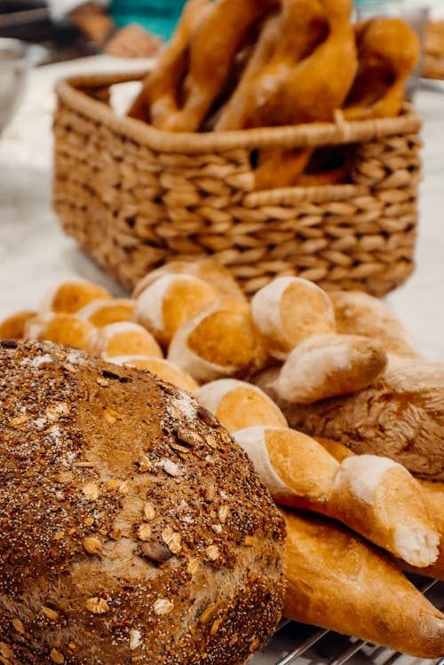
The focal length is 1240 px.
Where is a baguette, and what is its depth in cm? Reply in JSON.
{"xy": [346, 489], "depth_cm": 82.0}
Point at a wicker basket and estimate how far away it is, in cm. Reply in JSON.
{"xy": [222, 205], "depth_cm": 117.2}
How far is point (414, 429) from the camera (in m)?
0.88
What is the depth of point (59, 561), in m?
0.74
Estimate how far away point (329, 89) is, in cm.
117.8
